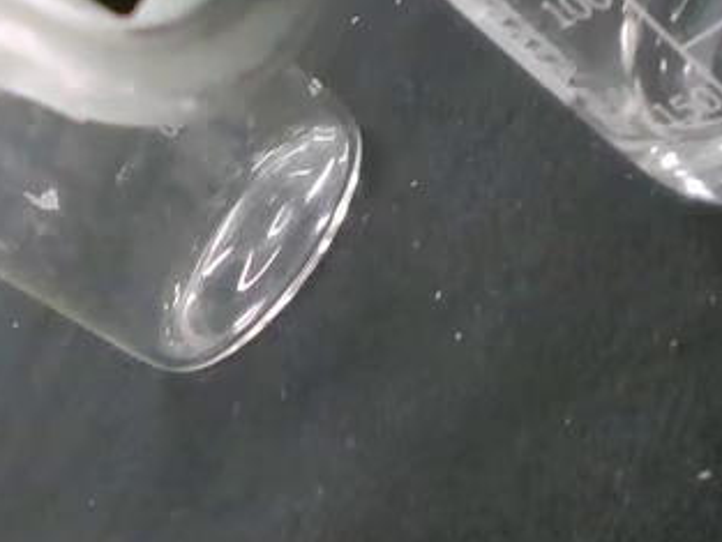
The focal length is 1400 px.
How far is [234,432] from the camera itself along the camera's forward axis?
23.6 cm

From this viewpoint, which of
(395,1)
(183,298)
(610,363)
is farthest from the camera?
(395,1)

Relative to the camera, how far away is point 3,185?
23.9 centimetres

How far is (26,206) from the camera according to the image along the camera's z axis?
0.791 feet

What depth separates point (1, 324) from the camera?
39.5 cm

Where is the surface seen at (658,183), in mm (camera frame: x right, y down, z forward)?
(38, -11, 180)

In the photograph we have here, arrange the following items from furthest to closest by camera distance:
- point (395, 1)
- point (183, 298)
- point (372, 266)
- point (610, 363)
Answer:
point (395, 1), point (183, 298), point (372, 266), point (610, 363)

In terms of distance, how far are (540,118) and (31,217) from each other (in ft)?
0.290

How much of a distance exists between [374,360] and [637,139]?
6.7cm

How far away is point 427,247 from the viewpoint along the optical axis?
0.220 m

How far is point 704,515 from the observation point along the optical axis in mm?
139

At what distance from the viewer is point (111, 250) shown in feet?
0.818

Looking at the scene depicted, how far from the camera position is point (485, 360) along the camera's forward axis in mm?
188

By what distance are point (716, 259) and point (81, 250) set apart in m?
0.124

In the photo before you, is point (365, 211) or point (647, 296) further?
point (365, 211)

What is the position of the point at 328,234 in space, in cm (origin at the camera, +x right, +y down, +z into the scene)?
(-0.6, -0.7, 25.1)

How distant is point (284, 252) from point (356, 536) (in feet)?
0.251

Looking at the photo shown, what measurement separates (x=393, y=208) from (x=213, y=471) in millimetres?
53

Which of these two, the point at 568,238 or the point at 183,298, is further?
the point at 183,298

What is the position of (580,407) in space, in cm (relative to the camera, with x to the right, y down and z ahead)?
(2.6, 1.6, 16.5)

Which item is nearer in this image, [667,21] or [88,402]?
[667,21]

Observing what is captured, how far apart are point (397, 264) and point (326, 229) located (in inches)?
1.18

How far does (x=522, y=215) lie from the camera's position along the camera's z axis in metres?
0.202
